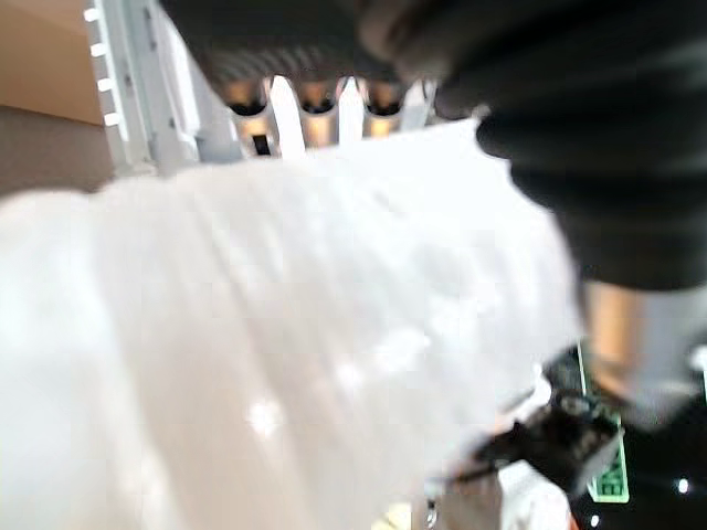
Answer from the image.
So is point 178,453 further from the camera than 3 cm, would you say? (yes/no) yes
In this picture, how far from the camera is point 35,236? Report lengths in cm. 7.9
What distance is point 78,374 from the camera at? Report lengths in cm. 7.3
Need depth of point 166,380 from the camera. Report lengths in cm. 7.7
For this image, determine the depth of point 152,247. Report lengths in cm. 8.6
